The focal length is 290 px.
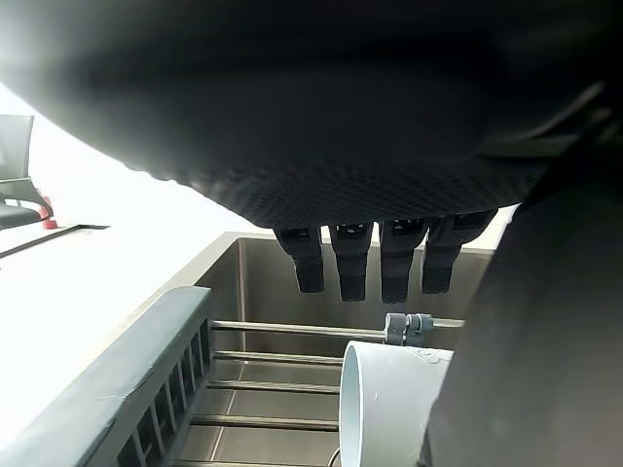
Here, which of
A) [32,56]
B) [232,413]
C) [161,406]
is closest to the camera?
[32,56]

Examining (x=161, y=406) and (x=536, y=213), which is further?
(x=161, y=406)

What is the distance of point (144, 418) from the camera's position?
0.09m

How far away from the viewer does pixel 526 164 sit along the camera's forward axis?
0.06m

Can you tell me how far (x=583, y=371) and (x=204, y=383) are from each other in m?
0.14

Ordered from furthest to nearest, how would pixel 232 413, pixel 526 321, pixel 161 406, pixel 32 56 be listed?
pixel 232 413
pixel 161 406
pixel 526 321
pixel 32 56

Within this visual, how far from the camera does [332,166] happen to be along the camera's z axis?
66mm

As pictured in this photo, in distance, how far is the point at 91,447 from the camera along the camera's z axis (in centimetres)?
7.8

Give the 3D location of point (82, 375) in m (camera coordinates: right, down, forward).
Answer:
(-0.084, 0.044, 0.100)

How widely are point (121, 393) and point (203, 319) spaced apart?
0.05 m

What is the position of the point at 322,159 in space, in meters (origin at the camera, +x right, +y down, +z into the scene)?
(-0.001, -0.019, 0.064)

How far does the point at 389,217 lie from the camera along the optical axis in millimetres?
85

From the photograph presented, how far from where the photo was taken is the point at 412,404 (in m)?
0.11

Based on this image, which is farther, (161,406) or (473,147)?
(161,406)

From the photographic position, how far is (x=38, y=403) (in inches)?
3.64

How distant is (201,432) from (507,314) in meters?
0.21

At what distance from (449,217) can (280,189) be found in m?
0.06

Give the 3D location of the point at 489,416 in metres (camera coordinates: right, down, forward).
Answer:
(0.038, 0.040, 0.069)

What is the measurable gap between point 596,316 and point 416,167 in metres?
0.04

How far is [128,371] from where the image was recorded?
3.97 inches

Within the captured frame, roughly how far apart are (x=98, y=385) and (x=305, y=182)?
0.310 feet

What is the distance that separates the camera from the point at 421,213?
8.2 centimetres

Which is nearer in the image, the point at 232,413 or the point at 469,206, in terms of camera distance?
the point at 469,206
